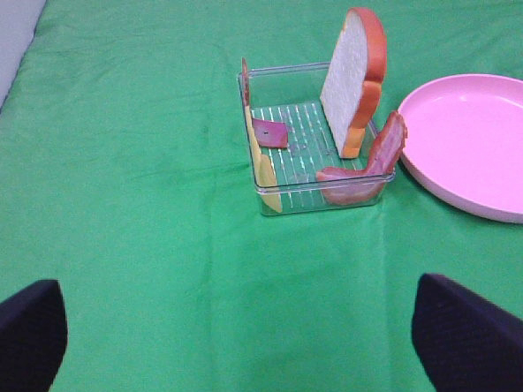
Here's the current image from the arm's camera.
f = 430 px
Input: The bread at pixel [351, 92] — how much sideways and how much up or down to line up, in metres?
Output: right 0.120, then up 0.010
